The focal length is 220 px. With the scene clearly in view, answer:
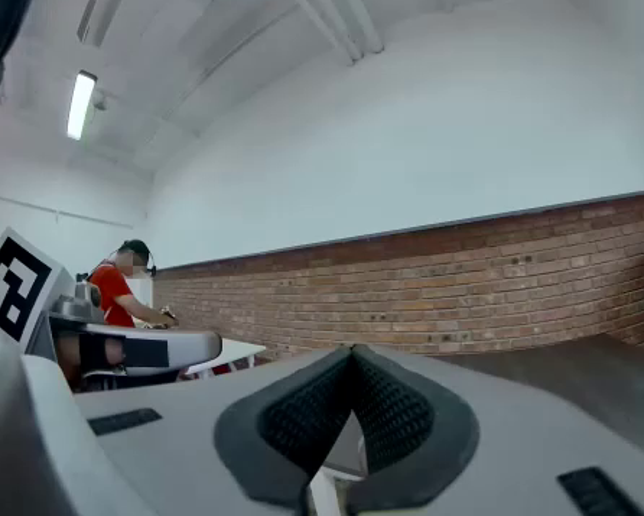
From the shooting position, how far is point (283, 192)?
1.504m

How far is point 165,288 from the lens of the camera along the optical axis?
2.855 metres

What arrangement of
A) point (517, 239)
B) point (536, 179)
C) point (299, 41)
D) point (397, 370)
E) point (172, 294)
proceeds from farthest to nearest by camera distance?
point (172, 294), point (299, 41), point (517, 239), point (536, 179), point (397, 370)

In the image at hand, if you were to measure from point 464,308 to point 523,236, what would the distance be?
47.8 centimetres

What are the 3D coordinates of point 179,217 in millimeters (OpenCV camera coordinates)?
(-1759, -459, 2477)

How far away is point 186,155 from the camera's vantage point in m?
2.672

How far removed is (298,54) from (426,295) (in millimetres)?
2240

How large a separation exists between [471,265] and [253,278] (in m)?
1.562

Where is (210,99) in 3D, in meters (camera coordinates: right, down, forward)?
(-1.326, -1.734, 2.002)

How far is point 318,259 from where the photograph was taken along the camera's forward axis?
1.457 meters

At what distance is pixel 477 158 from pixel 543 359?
38.57 inches

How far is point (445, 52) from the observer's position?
912 mm

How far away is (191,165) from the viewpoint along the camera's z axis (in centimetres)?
251.7

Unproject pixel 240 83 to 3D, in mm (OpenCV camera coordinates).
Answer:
(-908, -1765, 1823)

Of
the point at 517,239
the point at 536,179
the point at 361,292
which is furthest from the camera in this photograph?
the point at 361,292

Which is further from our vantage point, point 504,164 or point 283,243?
point 283,243

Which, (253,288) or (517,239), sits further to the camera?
(253,288)

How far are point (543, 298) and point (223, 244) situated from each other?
223.6 centimetres

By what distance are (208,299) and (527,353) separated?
2.518 meters

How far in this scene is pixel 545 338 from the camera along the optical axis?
71.0 centimetres

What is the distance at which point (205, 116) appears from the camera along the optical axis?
2.267 metres

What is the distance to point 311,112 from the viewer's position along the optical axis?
145.6 cm

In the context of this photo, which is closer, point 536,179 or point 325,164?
point 536,179
